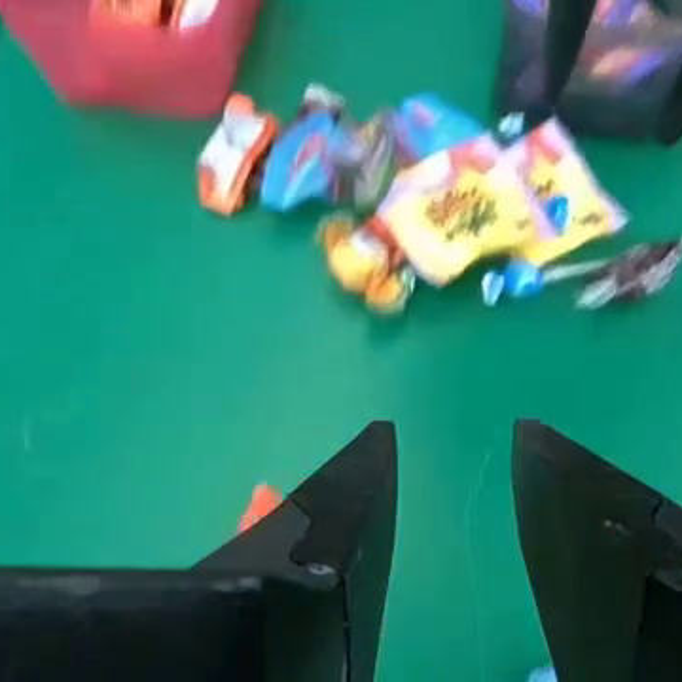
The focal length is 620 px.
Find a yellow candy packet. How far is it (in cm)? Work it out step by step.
Pixel: (586, 215)
Edge pixels: (508, 148), (578, 246)
Span in pixels = √((578 - 508)² + (246 - 148)²) = 120 px
Actual span ≈ 7.2 cm
Depth = focal length · actual span / span in pixels = 620 · 7.2 / 120 = 37.2 cm
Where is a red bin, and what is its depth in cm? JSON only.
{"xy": [152, 69], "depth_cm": 36.1}
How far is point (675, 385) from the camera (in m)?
0.32
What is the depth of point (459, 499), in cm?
28.2
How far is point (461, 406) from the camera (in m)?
0.30
